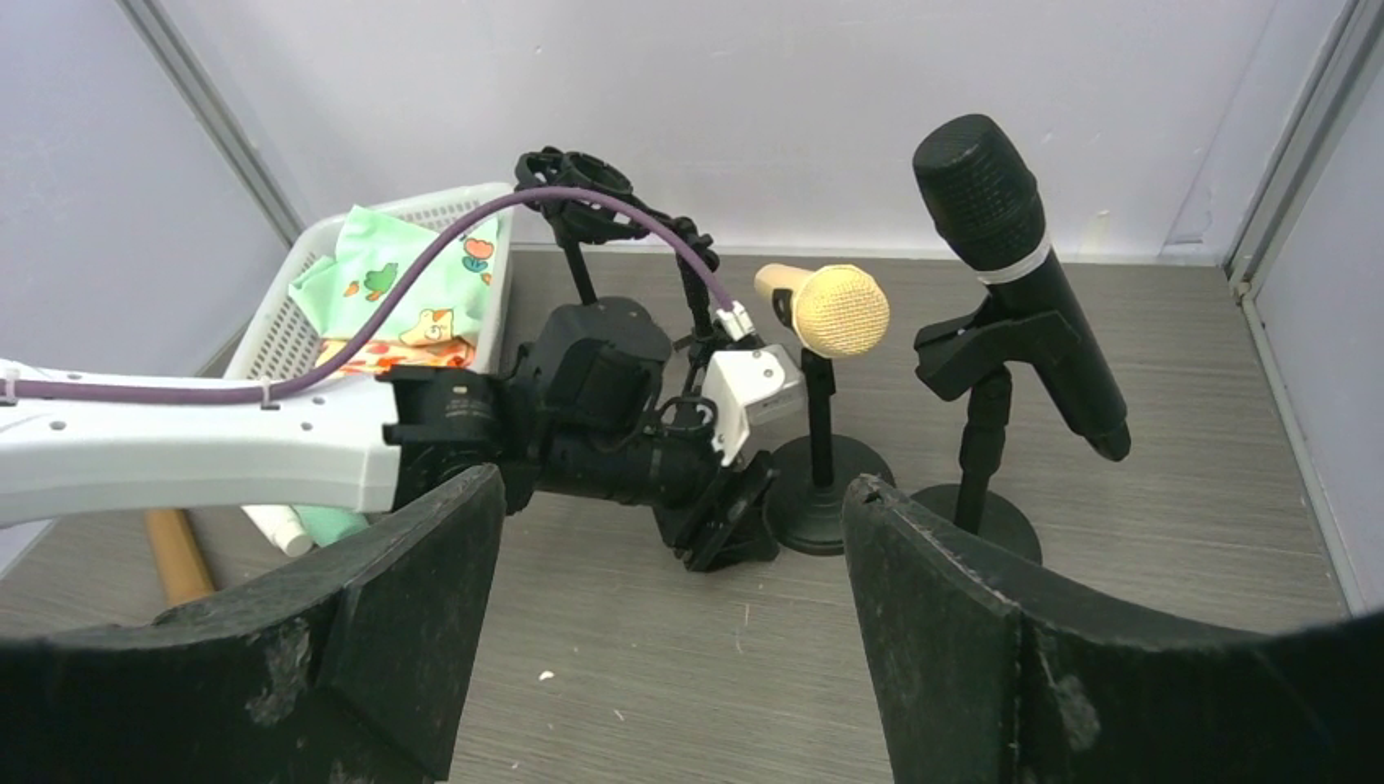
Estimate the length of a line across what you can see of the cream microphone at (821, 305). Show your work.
Actual span ≈ 4.5 cm
Endpoints: (820, 355), (822, 268)
Span in pixels = sqrt((822 - 820)^2 + (355 - 268)^2) = 87 px
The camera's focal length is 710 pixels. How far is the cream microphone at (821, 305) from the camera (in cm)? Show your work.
Distance = focal length * actual span / span in pixels = 710 * 4.5 / 87 = 36.7 cm
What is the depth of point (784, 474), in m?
0.573
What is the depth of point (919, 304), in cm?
71.2
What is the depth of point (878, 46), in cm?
65.0
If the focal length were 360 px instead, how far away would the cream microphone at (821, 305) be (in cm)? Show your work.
Distance = focal length * actual span / span in pixels = 360 * 4.5 / 87 = 18.6 cm
